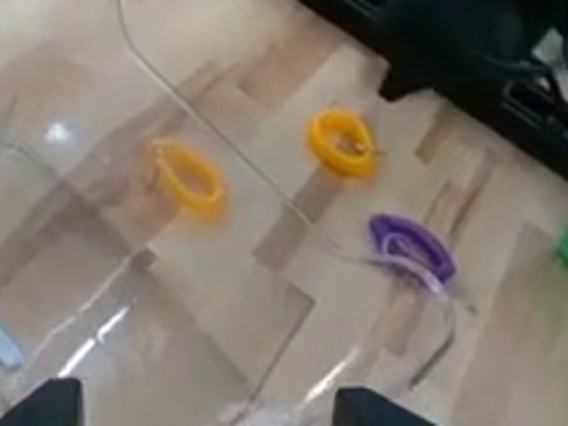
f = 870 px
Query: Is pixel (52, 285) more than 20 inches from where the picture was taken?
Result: no
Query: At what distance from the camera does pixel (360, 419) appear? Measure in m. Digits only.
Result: 0.098
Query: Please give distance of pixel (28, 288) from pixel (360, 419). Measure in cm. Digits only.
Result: 31.3
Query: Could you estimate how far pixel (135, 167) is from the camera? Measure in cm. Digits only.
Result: 47.7
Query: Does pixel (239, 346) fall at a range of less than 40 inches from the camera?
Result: yes
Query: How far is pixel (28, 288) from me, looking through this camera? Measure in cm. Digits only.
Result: 38.5
